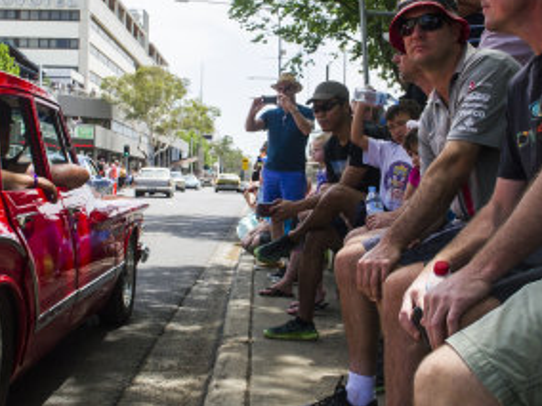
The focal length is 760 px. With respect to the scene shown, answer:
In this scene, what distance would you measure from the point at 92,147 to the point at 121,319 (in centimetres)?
6678

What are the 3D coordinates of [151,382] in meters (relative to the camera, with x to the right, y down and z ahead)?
(-0.70, 1.05, 4.42)

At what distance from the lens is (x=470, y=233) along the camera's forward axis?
2.50m

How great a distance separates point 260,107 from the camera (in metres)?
7.92

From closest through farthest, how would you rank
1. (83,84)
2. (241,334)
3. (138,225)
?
1. (241,334)
2. (138,225)
3. (83,84)

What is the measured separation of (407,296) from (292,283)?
15.2 feet

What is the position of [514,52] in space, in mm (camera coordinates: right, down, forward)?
(1201, -744, 3717)

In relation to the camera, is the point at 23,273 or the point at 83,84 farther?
the point at 83,84

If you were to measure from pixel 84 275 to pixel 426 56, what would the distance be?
7.69 feet

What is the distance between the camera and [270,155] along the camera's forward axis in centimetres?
795

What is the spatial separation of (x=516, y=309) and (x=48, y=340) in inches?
110

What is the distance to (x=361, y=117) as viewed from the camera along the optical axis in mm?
5548

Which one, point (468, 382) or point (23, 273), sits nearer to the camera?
point (468, 382)

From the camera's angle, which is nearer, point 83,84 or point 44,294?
point 44,294

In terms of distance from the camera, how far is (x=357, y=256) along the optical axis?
10.8 ft

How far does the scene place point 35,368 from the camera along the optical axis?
15.0 ft

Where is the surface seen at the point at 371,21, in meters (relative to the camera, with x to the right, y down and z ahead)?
(2.42, -4.37, 18.22)

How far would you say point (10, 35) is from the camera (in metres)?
77.8

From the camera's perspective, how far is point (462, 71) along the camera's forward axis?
3.20 meters

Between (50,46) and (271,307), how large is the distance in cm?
7428

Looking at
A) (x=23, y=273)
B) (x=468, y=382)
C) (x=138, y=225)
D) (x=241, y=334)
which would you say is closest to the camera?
(x=468, y=382)

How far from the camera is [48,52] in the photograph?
75075mm

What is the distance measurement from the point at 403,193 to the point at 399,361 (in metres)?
2.87
